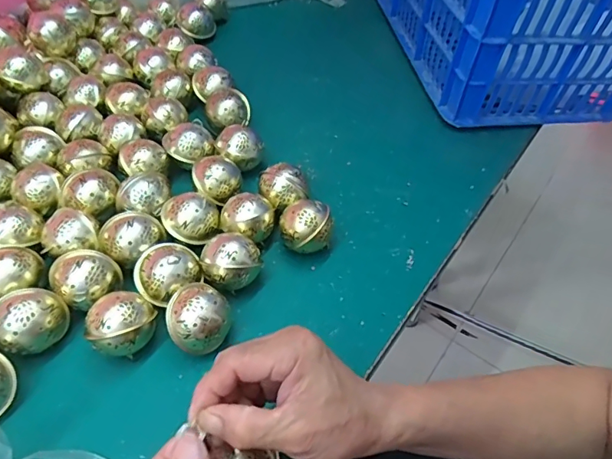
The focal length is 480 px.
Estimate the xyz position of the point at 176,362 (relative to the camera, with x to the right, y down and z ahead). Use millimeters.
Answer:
(-118, 121, 441)

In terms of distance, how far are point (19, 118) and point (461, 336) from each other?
3.872 feet

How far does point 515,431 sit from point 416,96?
1.700 ft

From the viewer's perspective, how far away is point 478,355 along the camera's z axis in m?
1.34

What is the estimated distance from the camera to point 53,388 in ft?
1.40

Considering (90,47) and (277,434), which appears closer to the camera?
(277,434)

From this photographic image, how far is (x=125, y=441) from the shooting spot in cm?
40.1

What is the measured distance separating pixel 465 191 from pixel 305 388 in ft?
1.26

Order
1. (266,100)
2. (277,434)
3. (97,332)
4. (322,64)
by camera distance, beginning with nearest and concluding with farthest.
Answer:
1. (277,434)
2. (97,332)
3. (266,100)
4. (322,64)

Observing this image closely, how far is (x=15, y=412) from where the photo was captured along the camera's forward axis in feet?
1.33

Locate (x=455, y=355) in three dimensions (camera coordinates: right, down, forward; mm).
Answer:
(416, 353, 1347)

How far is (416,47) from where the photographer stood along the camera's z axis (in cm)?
83.9

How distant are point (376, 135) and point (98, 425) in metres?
0.47

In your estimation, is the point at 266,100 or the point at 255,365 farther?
the point at 266,100

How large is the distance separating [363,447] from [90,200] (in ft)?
1.25

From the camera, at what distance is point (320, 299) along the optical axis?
0.49 metres

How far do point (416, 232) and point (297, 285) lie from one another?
15.5 centimetres

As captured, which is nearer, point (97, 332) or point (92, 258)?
point (97, 332)

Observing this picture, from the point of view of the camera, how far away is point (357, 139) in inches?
25.54

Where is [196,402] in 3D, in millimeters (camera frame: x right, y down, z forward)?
(-69, 110, 307)

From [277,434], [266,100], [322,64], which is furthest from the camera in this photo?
[322,64]

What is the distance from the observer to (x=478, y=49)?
2.008 feet

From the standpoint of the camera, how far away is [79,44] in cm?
75.0
